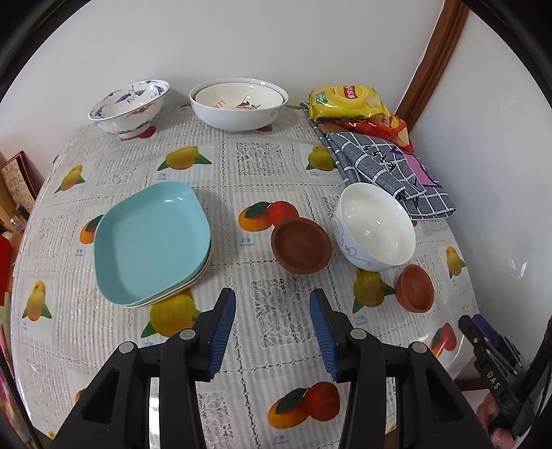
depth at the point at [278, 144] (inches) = 14.2
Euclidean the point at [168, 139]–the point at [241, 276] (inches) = 11.8
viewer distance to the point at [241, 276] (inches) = 9.4
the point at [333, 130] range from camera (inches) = 16.6
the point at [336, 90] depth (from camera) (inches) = 15.4
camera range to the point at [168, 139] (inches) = 13.2
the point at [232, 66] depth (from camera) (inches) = 14.4
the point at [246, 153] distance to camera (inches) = 13.2
